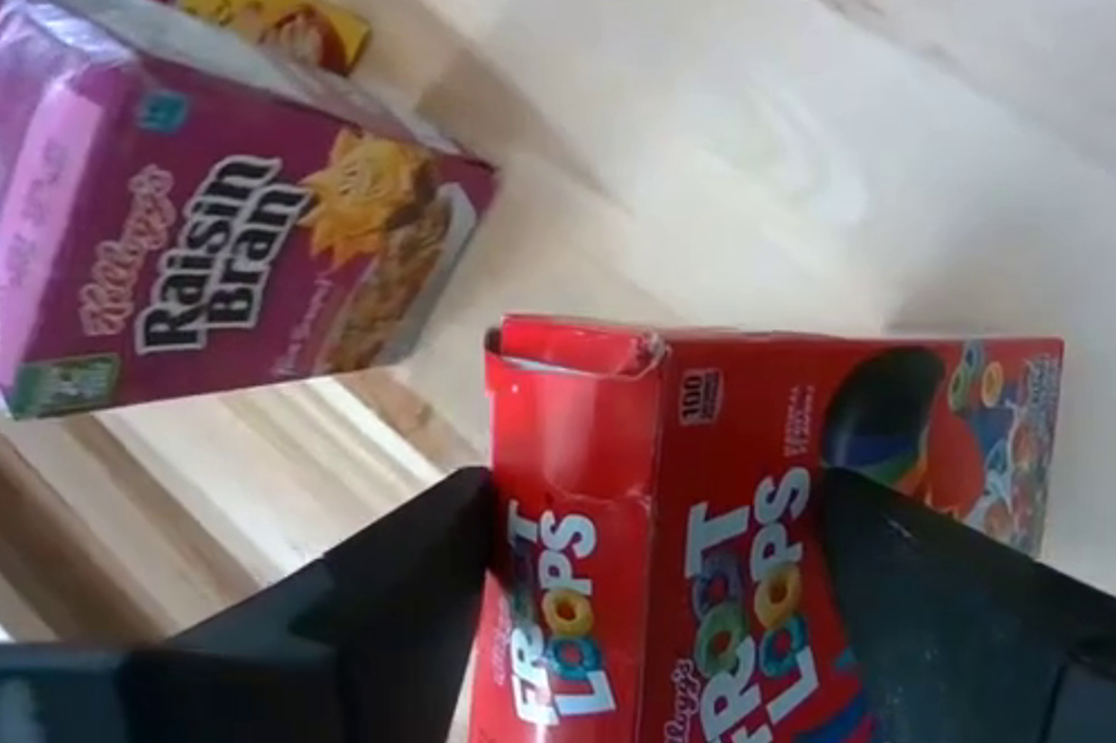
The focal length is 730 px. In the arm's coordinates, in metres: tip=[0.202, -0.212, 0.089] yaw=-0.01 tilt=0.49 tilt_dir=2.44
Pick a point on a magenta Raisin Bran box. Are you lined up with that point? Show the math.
Magenta Raisin Bran box: at (189, 214)
Where the gripper would land: (664, 503)
Offset right in the image ≈ -0.091 m
Offset up in the image ≈ 0.048 m
Image right, in the arm's axes = (cos(yaw), sin(yaw)) = (cos(-0.01), sin(-0.01)) = (1.000, -0.010)
Image up, in the arm's axes = (-sin(yaw), cos(yaw)) = (0.010, 1.000)
Move = offset right × image right + offset up × image up = -0.091 × (1.000, -0.010) + 0.048 × (0.010, 1.000) = (-0.091, 0.049) m
Target = tip + move = (0.202, -0.212) + (-0.091, 0.049) = (0.111, -0.163) m
Distance to move = √((-0.091)² + 0.049²) = 0.103 m
Lined up (within 0.02 m)? 0.103 ≥ 0.02, so no
